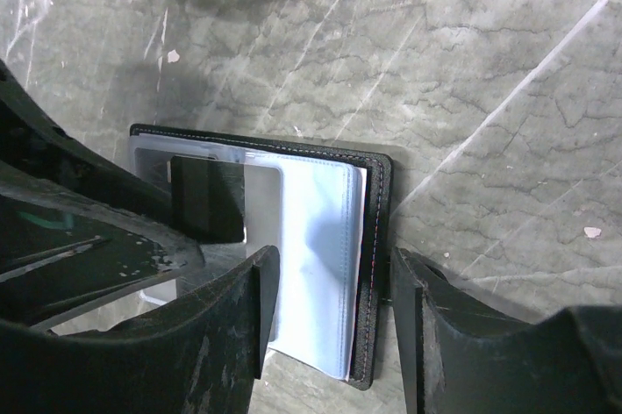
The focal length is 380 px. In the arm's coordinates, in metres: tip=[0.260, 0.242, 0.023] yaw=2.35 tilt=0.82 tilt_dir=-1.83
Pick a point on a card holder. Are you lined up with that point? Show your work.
Card holder: pixel (374, 162)
Where the gripper would land if it went straight down: (341, 252)
Offset right in the picture ≈ 0.013 m
Offset up in the picture ≈ 0.035 m
Picture right, in the arm's axes = (cos(yaw), sin(yaw)) = (cos(2.35), sin(2.35)) = (-0.703, 0.711)
Picture up, in the arm's axes = (-sin(yaw), cos(yaw)) = (-0.711, -0.703)
Move = offset right × picture right + offset up × picture up = 0.013 × (-0.703, 0.711) + 0.035 × (-0.711, -0.703) = (-0.034, -0.015) m
Goal = tip + move = (0.260, 0.242) + (-0.034, -0.015) = (0.226, 0.227) m
Length of the move = √((-0.034)² + (-0.015)²) = 0.037 m
Lined up (within 0.02 m)? 0.037 ≥ 0.02, so no
